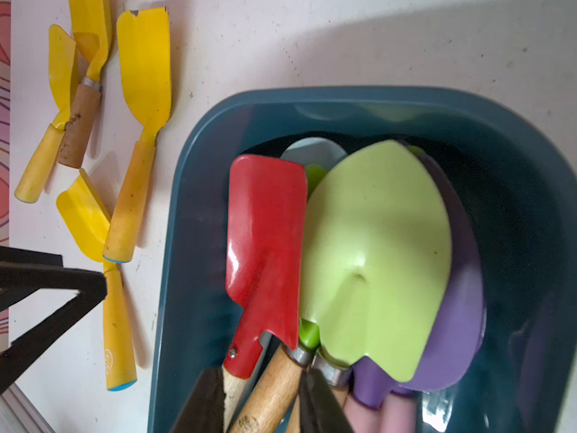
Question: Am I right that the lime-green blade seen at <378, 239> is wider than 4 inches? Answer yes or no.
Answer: No

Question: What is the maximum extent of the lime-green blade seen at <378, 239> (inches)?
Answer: The actual length of the lime-green blade seen at <378, 239> is close to 3.6 inches.

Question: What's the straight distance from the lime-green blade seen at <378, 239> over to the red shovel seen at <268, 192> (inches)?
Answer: From the lime-green blade seen at <378, 239> to the red shovel seen at <268, 192> it is 2.3 inches.

